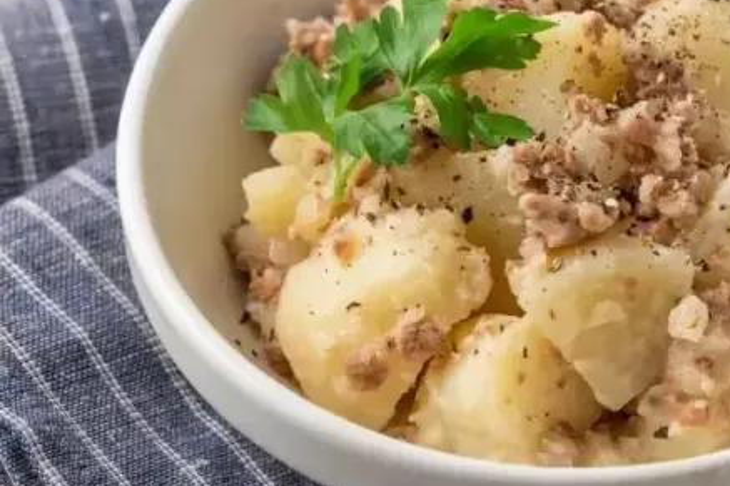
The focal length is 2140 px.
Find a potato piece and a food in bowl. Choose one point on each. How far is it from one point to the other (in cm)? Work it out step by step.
Potato piece: at (376, 308), depth ≈ 37.7 cm
Food in bowl: at (575, 207), depth ≈ 36.8 cm
Gap across the image ≈ 3.9 cm
Depth gap = 37.7 - 36.8 = 0.9 cm
Total distance = √(gap across the image² + depth gap²) = √(3.9² + 0.9²) = 4.0 cm
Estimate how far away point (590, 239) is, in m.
0.372
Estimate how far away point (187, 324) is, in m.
0.371
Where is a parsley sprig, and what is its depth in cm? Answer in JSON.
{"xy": [410, 70], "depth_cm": 39.4}
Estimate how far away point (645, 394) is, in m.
0.367
